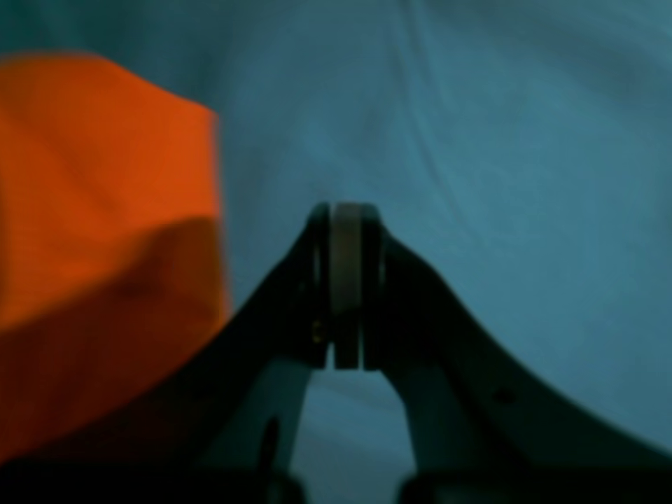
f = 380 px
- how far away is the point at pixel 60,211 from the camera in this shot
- 163 mm
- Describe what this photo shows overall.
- A dark gripper reaches in from the bottom of the photo, with its fingertips close together near the middle. Behind it is a blurry blue surface with faint creases, like cloth. Something bright orange, partly in shadow, comes in from the left edge.
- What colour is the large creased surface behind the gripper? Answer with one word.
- Blue
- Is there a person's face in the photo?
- No, there is no face in the photo.
